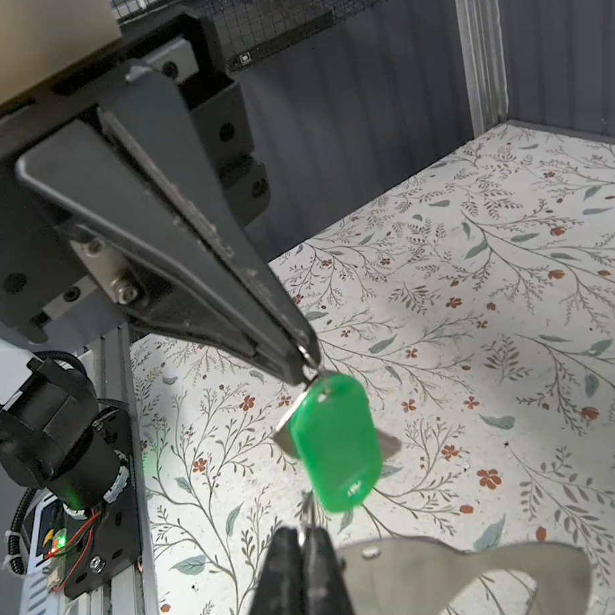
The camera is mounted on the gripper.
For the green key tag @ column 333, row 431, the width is 2.1cm.
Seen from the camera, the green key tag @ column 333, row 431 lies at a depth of 11.0cm.
